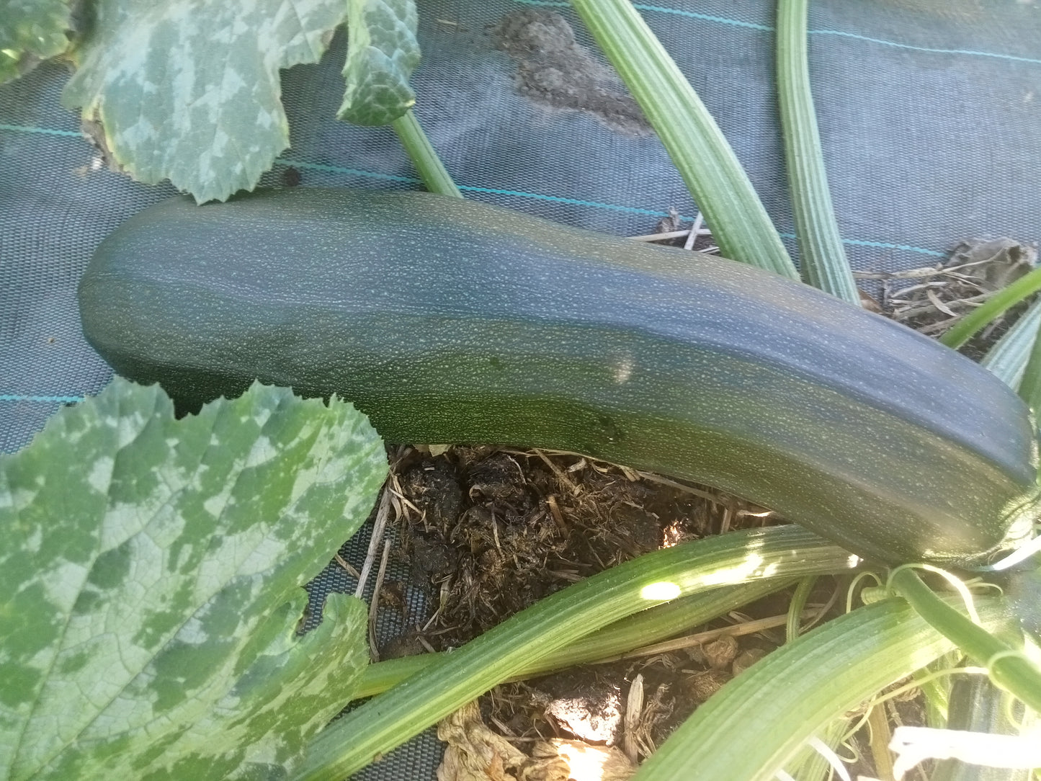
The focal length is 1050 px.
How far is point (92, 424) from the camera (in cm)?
28.1
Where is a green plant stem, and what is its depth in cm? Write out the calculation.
Pixel: (601, 638)
Opposite edges: (354, 694), (791, 582)
Span in pixels = √((791 − 354)² + (694 − 582)²) = 451 px
Real span ≈ 17.0 cm
Depth = focal length × real span / span in pixels = 1050 × 17.0 / 451 = 39.6 cm
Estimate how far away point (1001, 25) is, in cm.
50.5
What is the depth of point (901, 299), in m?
0.447
